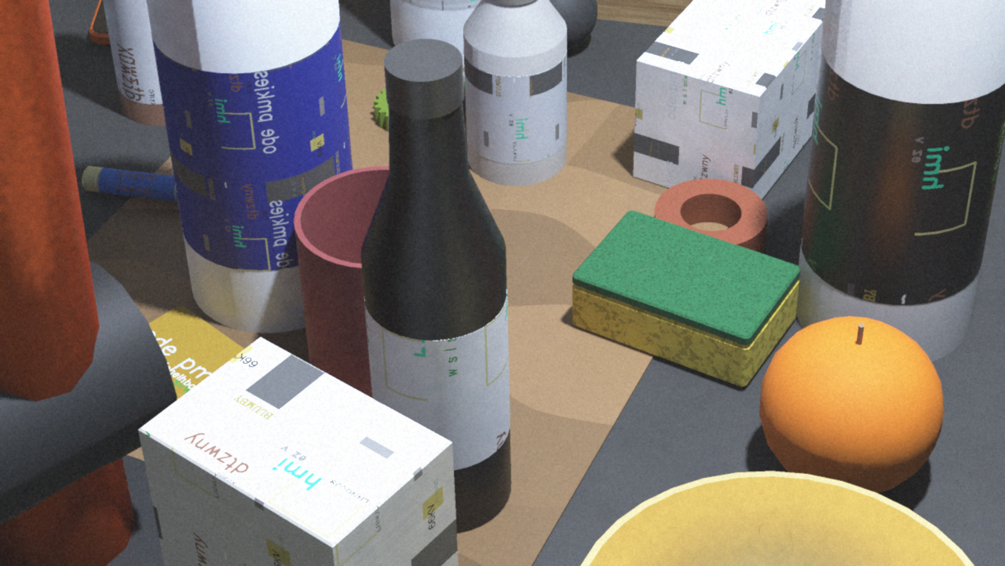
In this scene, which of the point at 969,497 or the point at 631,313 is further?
the point at 631,313

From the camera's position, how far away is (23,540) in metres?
0.784

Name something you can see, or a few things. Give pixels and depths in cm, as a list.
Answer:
- box [728, 92]: 99.6 cm
- sponge [685, 296]: 93.3 cm

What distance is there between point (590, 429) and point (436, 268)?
0.572ft

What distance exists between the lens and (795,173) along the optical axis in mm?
1067

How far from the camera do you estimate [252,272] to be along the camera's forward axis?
0.944m

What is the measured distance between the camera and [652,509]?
2.599ft

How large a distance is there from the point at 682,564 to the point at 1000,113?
25.1 cm

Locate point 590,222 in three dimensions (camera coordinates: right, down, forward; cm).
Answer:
(4.7, -3.2, 103.4)

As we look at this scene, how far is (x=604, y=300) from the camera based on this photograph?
94.5 centimetres

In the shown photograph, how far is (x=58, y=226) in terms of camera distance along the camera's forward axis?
2.274 ft

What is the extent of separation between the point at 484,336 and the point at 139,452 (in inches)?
8.02

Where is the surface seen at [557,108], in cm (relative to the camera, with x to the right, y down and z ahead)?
(3.0, -9.4, 104.1)

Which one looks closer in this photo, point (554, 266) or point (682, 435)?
point (682, 435)

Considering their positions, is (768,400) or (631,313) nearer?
(768,400)

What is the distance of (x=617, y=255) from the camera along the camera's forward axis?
3.143 feet

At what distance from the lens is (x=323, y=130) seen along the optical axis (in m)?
0.911

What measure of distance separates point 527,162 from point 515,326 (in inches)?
4.71
